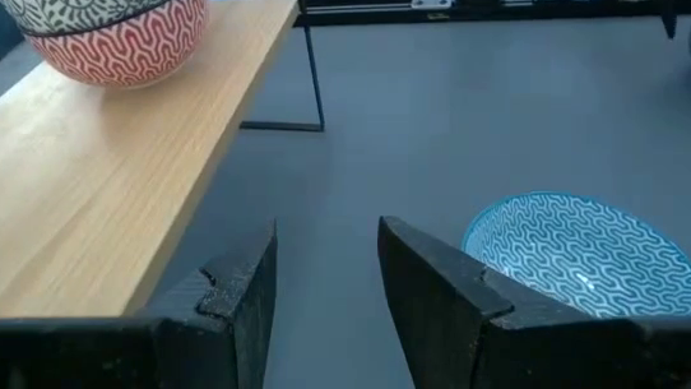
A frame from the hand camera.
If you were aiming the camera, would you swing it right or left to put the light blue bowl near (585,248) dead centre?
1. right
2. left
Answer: 1.
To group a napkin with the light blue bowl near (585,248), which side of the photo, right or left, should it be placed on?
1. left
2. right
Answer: 2.
